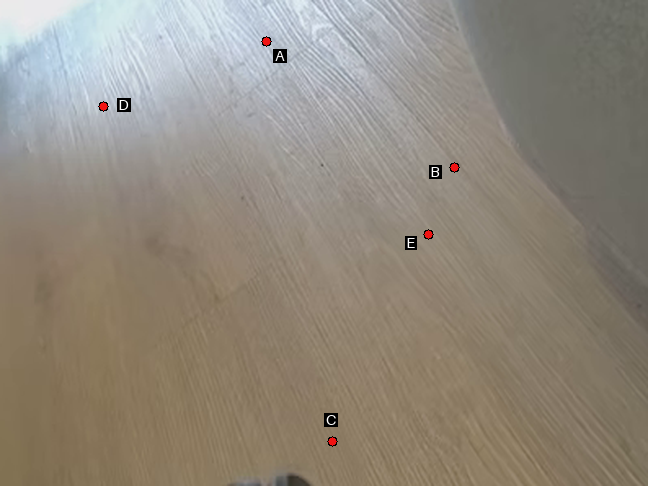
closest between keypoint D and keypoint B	Keypoint B
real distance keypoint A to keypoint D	289 millimeters
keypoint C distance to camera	643 millimeters
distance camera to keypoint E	737 millimeters
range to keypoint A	1099 millimeters
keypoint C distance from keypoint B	284 millimeters
